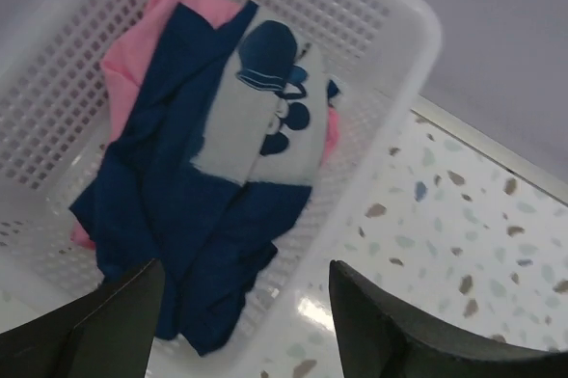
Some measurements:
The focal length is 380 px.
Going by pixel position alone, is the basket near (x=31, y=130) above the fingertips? Yes
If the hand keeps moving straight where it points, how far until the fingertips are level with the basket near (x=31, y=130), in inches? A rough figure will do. Approx. 7 in
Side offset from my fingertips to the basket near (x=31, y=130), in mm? 179 mm to the left
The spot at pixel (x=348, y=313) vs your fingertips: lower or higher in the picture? Lower
